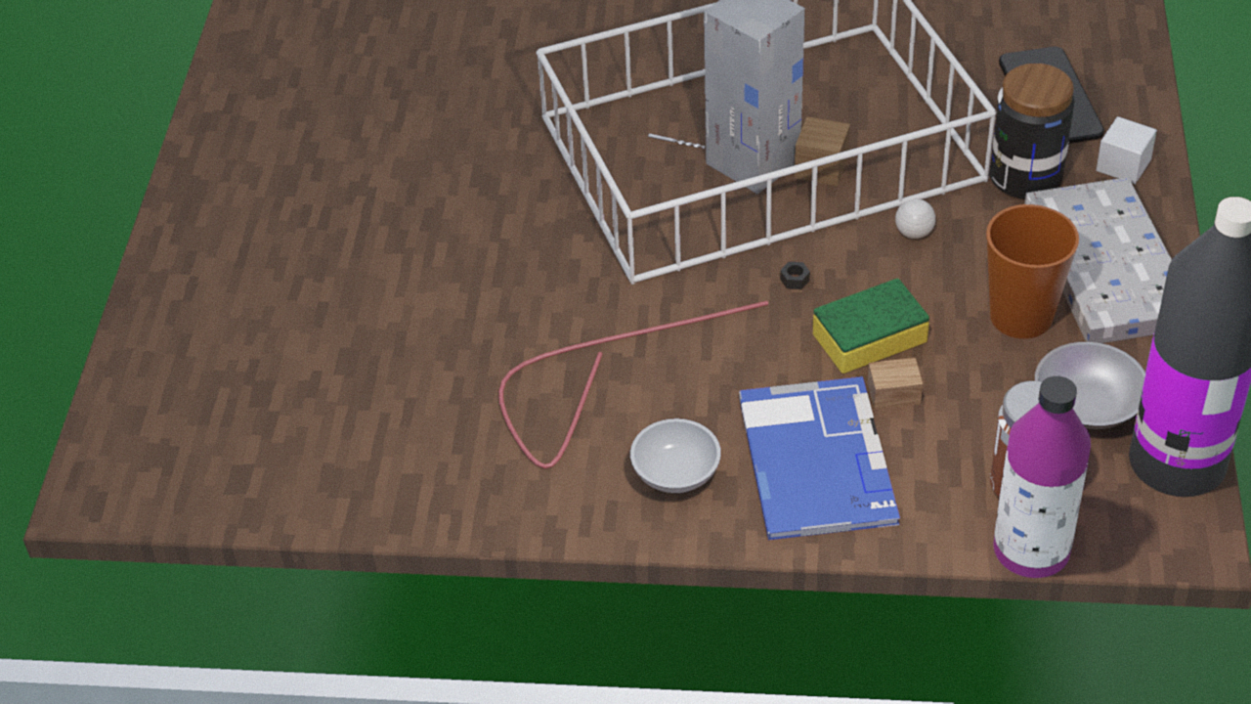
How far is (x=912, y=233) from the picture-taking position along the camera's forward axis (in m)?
2.090

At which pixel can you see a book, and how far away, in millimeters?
(817, 459), 1904 millimeters

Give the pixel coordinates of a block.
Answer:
[894, 383]

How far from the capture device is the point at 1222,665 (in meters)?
2.518

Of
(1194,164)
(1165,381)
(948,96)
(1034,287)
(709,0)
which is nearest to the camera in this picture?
(1165,381)

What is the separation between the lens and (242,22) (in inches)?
94.47

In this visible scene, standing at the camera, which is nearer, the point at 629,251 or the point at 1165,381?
the point at 1165,381

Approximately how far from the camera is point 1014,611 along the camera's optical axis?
101.72 inches

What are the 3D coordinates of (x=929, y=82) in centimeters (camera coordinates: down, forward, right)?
(-28.9, 223.3, 32.7)

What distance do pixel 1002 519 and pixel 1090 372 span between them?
0.244m

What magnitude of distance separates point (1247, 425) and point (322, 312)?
134.1 centimetres

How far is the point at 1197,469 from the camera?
1.842 metres

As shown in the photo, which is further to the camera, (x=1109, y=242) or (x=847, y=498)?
(x=1109, y=242)

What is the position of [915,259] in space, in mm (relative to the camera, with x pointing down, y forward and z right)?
(-93, 2090, 291)

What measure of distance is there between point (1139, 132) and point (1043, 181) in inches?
4.67

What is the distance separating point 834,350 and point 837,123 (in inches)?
11.77

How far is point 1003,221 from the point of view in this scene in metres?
1.980

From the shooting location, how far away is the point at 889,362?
6.420ft

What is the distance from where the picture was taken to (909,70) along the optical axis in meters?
2.276
